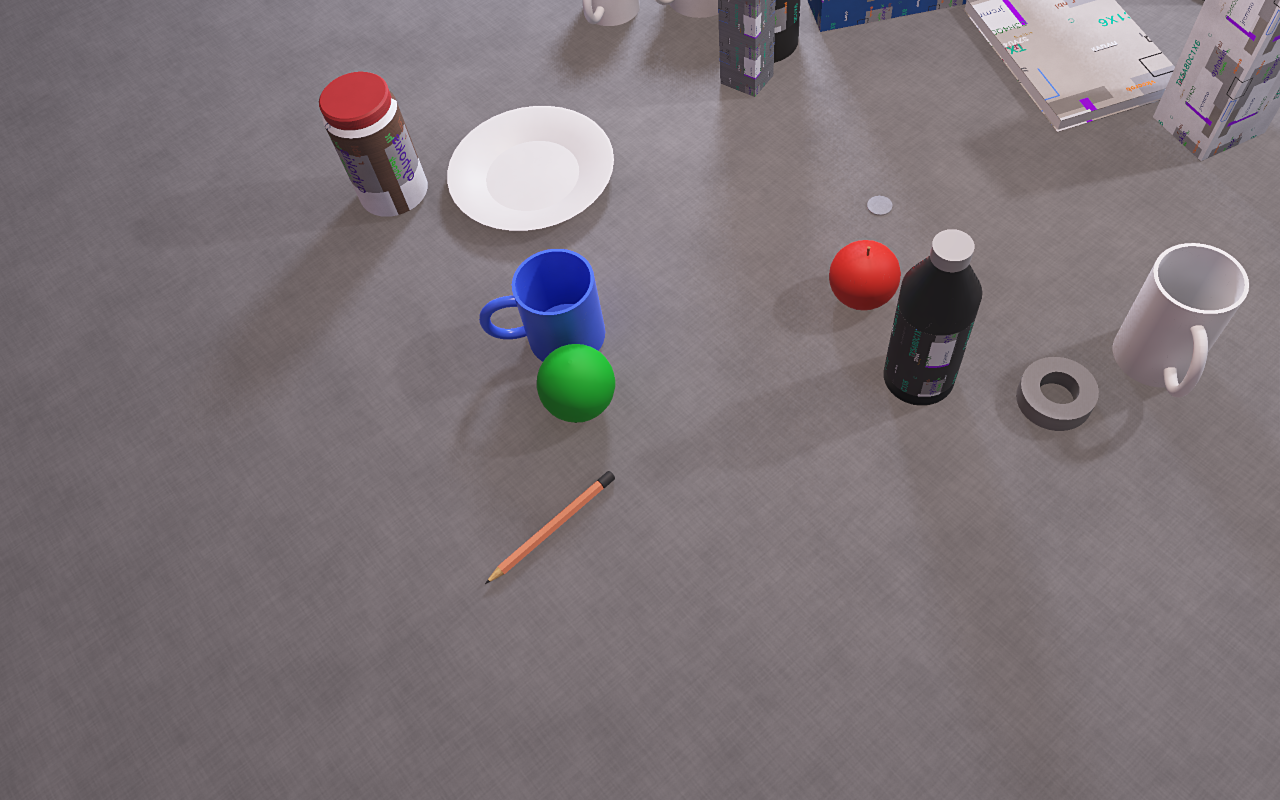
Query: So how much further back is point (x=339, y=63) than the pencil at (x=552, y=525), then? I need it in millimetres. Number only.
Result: 339
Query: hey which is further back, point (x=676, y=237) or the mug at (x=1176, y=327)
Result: point (x=676, y=237)
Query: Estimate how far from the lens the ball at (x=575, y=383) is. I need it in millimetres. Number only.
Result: 859
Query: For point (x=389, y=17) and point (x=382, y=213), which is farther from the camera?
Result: point (x=389, y=17)
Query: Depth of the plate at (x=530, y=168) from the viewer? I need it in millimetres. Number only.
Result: 1072
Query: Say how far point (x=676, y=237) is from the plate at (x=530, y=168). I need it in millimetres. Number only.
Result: 181
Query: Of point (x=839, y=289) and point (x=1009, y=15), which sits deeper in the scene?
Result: point (x=1009, y=15)
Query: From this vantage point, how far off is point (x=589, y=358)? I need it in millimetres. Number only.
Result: 869
